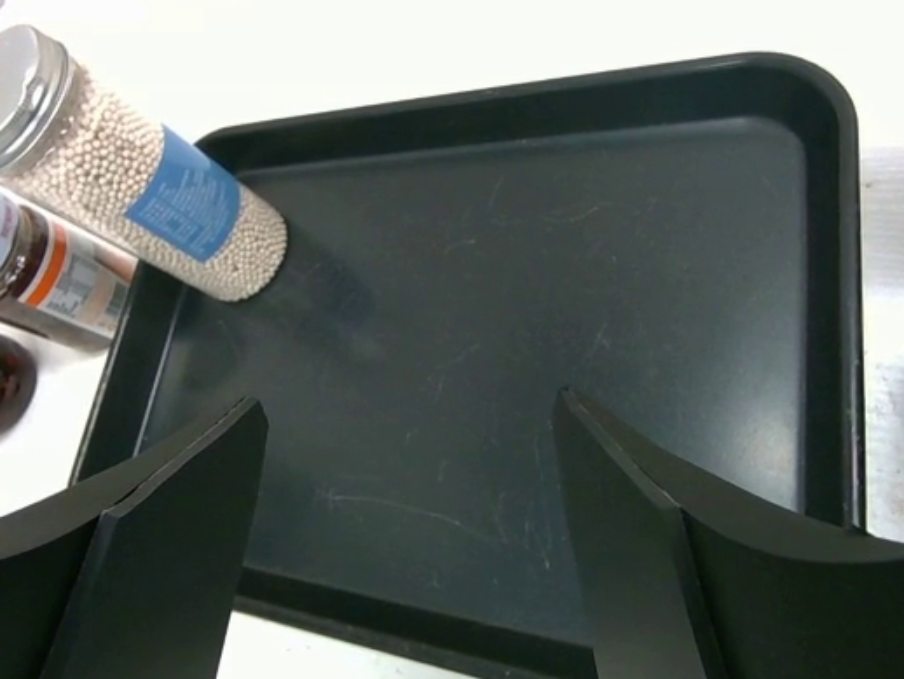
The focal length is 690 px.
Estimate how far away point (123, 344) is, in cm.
36.4
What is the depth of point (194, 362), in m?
0.368
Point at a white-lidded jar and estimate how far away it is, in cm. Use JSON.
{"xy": [30, 121], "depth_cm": 24.5}
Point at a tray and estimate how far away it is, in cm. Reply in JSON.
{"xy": [634, 236], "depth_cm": 28.5}
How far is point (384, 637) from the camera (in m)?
0.250
